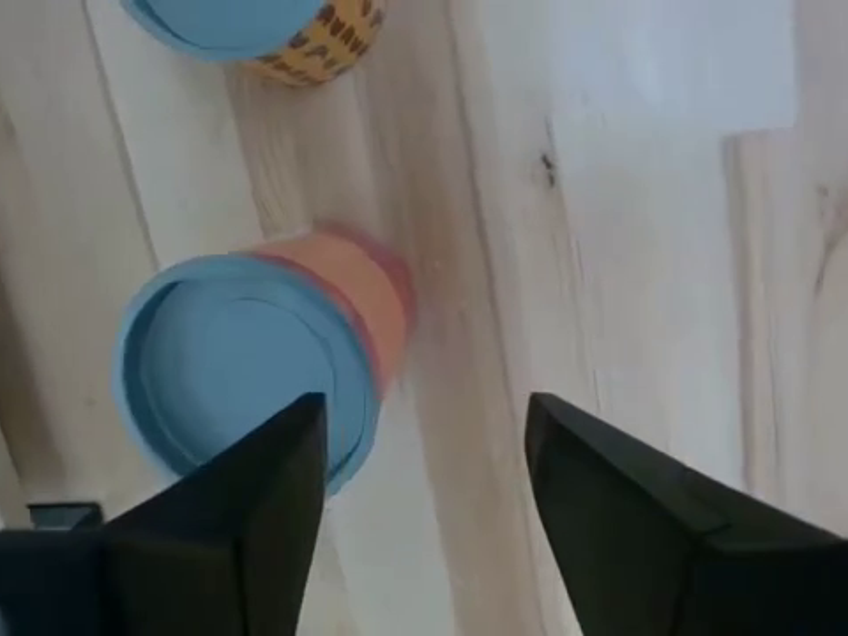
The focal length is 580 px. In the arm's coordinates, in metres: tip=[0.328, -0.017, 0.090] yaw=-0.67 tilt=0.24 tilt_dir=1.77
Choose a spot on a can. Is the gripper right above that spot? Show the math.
Can: pixel (253, 361)
Going straight down, the gripper lands at: (454, 317)
Offset right in the picture ≈ -0.042 m
Offset up in the picture ≈ 0.003 m
Picture right, in the arm's axes = (cos(yaw), sin(yaw)) = (cos(-0.67), sin(-0.67)) = (0.784, -0.621)
Picture up, in the arm's axes = (-sin(yaw), cos(yaw)) = (0.621, 0.784)
Move = offset right × picture right + offset up × picture up = -0.042 × (0.784, -0.621) + 0.003 × (0.621, 0.784) = (-0.031, 0.028) m
New position = tip + move = (0.328, -0.017) + (-0.031, 0.028) = (0.297, 0.011) m
Length of the move = √((-0.031)² + 0.028²) = 0.042 m
Lined up (within 0.02 m)? 0.042 ≥ 0.02, so no
